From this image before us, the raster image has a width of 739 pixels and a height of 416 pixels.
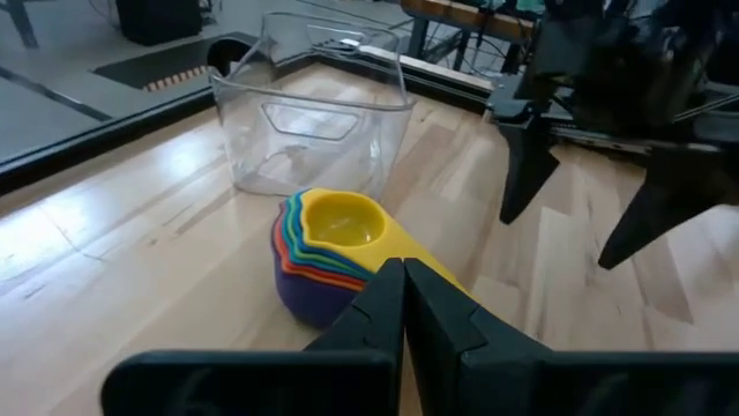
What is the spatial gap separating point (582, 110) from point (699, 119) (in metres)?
0.070

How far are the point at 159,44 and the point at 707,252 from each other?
3.565 meters

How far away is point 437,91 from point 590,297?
1.351ft

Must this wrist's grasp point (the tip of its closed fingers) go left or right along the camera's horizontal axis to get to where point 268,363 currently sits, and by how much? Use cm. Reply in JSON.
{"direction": "left", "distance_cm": 2.0}

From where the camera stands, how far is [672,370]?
3.6cm

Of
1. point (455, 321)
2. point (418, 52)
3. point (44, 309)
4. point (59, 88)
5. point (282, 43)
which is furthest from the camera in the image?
point (59, 88)

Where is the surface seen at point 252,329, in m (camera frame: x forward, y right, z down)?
(0.241, -0.077, 0.077)

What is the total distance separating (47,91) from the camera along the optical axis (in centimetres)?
210.8

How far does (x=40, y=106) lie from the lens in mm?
1972

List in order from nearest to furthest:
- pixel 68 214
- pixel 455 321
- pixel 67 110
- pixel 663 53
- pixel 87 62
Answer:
pixel 455 321
pixel 663 53
pixel 68 214
pixel 67 110
pixel 87 62

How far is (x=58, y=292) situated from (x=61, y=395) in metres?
0.074

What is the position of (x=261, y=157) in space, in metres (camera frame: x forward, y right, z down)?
(0.326, -0.096, -0.046)

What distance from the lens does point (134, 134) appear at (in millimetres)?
383

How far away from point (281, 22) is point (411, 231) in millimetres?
345

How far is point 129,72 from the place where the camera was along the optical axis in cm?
247.5

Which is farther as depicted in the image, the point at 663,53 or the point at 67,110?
the point at 67,110

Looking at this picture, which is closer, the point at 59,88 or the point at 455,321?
the point at 455,321

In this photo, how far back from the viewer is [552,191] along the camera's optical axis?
442 millimetres

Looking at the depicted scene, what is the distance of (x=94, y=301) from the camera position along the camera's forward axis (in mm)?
238

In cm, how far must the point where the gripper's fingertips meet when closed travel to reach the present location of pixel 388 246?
10.9

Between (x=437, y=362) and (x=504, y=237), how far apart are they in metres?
0.309

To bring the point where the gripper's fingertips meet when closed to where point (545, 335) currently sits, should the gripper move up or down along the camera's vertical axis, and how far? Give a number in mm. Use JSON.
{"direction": "down", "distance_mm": 73}

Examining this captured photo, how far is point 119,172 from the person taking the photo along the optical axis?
342mm

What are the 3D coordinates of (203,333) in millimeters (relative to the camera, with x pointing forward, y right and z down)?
(234, -106, 77)

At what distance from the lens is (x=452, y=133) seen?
1.719 feet

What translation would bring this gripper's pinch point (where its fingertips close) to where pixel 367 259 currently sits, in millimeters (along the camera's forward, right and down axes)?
(99, -12, 8)

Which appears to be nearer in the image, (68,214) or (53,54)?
(68,214)
